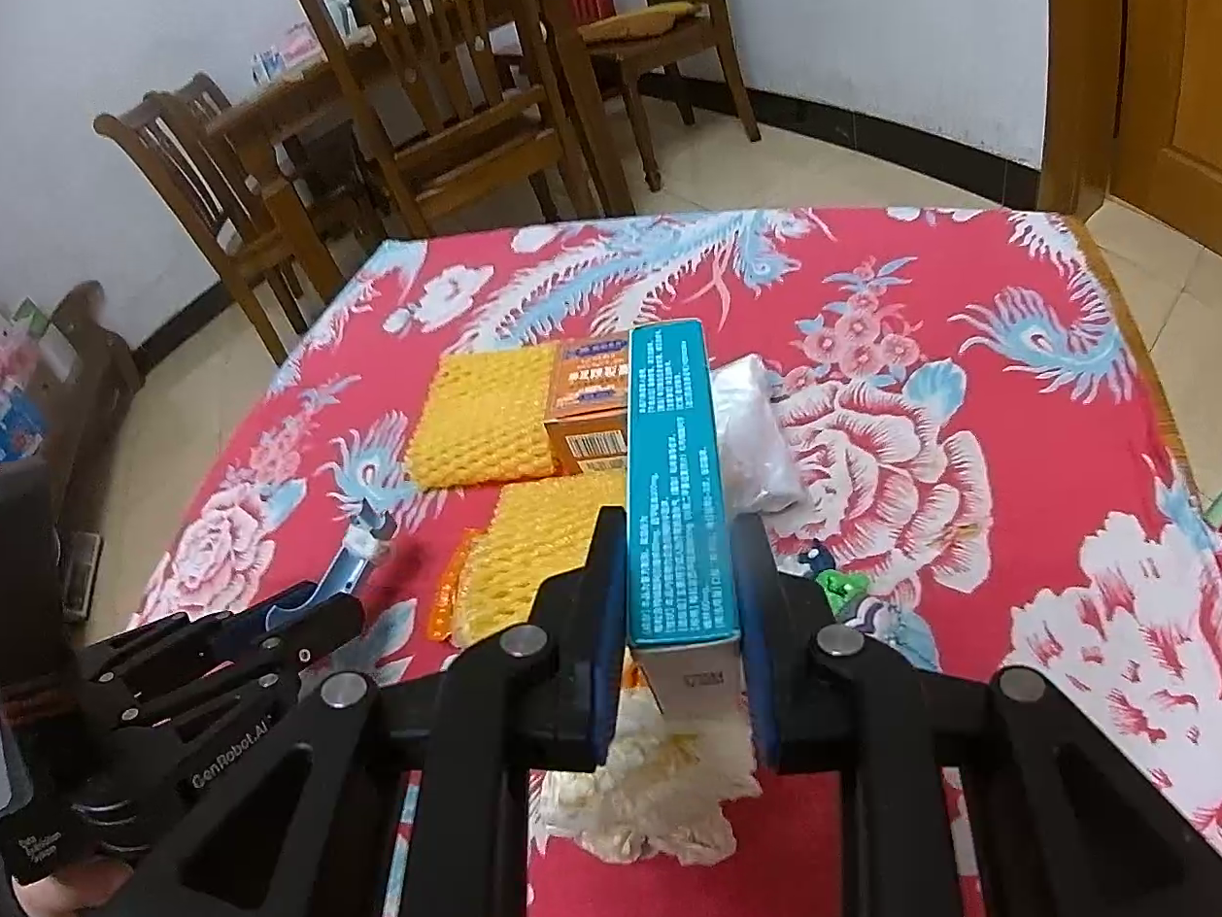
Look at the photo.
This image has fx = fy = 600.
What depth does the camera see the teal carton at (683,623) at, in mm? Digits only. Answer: 96
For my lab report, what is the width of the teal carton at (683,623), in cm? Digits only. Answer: 1.9
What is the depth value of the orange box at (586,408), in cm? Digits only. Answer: 22.7
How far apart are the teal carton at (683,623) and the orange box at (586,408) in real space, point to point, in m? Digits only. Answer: 0.139
